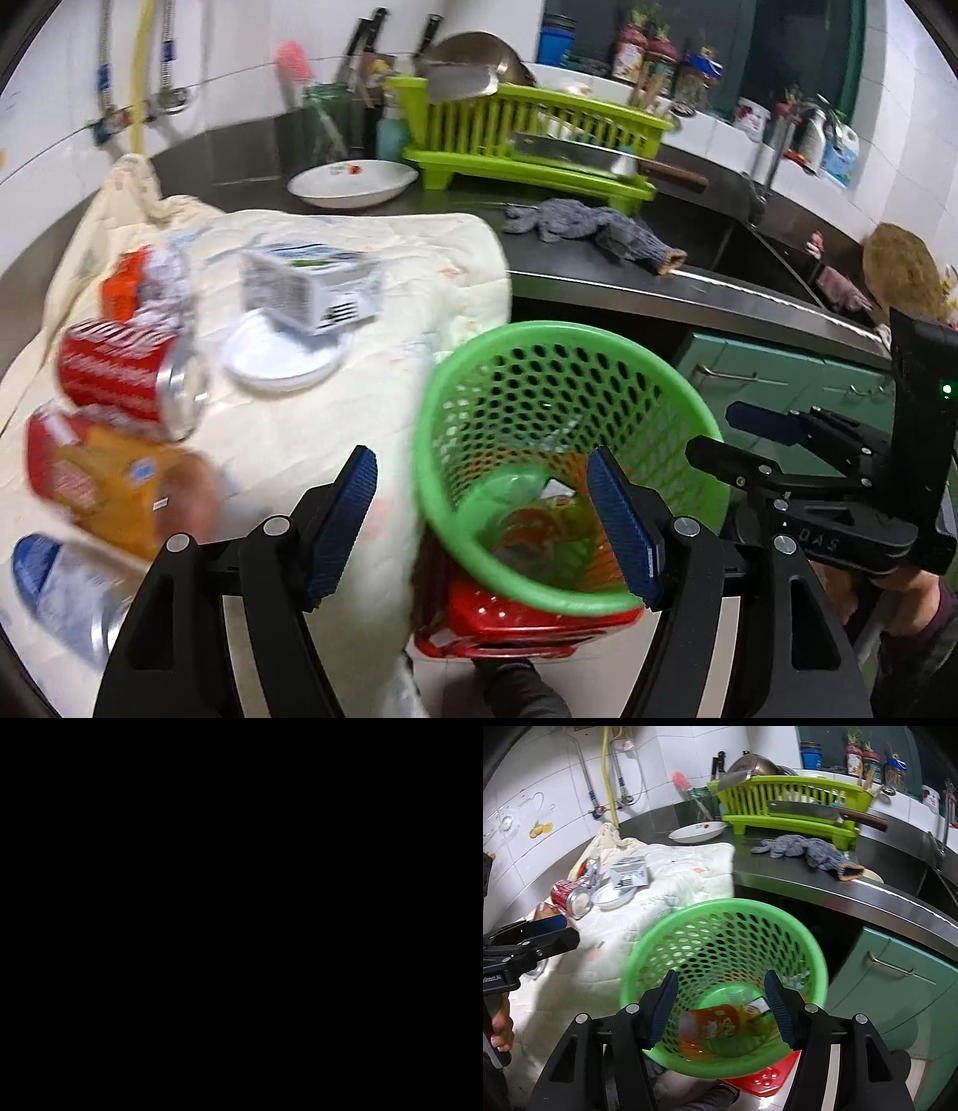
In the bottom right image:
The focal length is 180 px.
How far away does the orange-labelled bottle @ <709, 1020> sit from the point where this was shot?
292 millimeters

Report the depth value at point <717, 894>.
333 millimeters

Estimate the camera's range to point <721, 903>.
313 millimeters

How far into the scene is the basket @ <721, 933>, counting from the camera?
355 millimeters

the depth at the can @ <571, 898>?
252 millimeters

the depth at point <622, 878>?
267 millimeters

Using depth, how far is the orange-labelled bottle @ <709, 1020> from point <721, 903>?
210 millimeters

